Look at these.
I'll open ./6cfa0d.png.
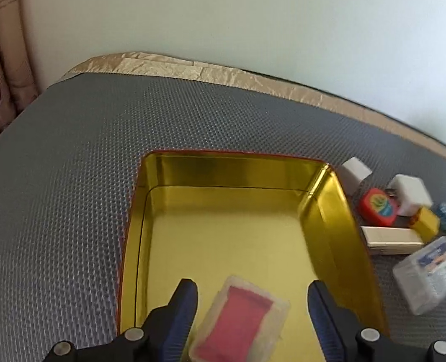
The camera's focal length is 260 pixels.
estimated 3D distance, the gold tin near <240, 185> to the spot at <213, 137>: 5.2 inches
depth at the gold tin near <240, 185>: 11.9 inches
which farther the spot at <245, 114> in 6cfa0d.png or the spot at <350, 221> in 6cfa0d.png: the spot at <245, 114> in 6cfa0d.png
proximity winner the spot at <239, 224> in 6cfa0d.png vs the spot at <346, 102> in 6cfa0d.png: the spot at <239, 224> in 6cfa0d.png
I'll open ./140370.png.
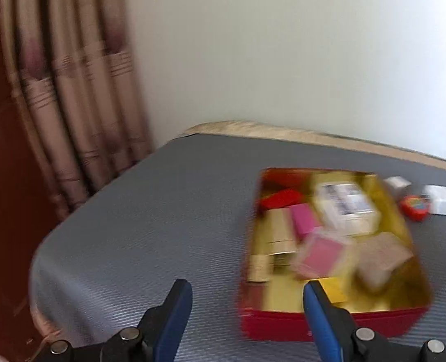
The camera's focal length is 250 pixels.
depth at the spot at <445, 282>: 8.4 inches
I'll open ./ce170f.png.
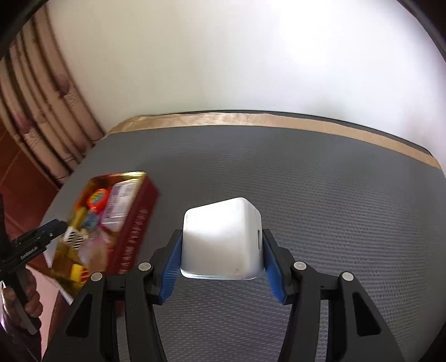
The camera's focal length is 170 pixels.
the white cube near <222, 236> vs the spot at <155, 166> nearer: the white cube near <222, 236>
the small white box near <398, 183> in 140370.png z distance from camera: 14.6 inches
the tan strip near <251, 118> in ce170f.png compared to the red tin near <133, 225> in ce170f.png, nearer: the red tin
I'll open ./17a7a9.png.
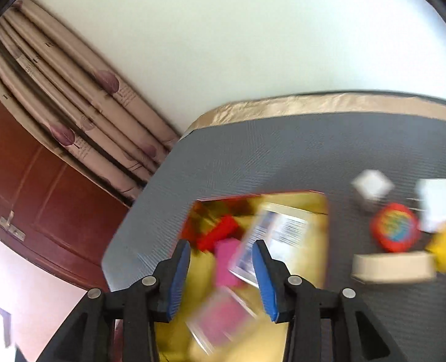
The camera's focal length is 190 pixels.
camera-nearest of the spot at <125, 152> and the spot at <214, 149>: the spot at <214, 149>
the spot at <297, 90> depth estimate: 15.5 inches
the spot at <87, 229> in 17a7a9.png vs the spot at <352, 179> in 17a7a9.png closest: the spot at <352, 179> in 17a7a9.png
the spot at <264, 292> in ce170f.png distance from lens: 6.1 inches
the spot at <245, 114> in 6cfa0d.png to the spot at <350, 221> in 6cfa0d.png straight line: 11.3 inches
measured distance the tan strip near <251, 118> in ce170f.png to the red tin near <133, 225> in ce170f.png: 12.5 inches
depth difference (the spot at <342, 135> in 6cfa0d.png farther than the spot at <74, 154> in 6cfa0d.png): 3.8 inches
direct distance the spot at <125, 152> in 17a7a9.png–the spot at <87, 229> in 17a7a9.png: 19.6 inches
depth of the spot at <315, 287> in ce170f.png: 2.1 inches
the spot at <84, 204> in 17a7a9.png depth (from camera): 30.5 inches
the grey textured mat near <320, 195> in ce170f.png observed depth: 8.3 inches
